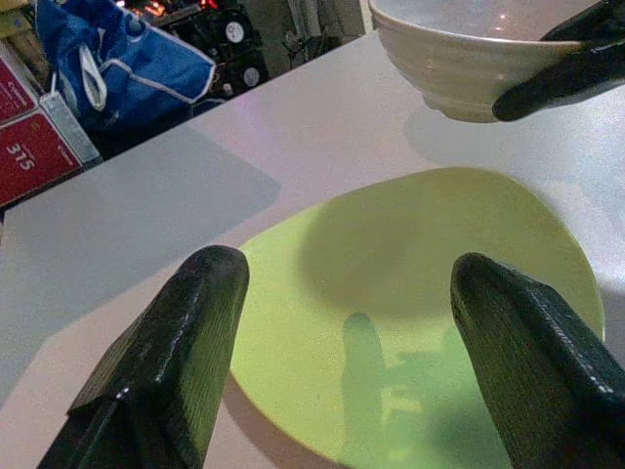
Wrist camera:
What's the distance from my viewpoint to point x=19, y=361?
12.4 inches
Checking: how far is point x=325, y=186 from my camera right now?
15.0 inches
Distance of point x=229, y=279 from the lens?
3.5 inches
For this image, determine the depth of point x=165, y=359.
2.4 inches
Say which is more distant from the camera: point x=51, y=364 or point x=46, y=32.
point x=46, y=32
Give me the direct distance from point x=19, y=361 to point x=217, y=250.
12.6 inches
